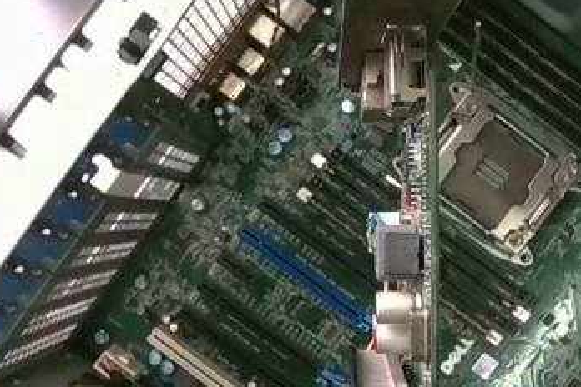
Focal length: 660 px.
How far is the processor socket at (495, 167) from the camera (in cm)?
39.5
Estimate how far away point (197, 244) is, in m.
0.40
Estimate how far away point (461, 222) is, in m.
0.40
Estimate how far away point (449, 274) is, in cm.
39.6
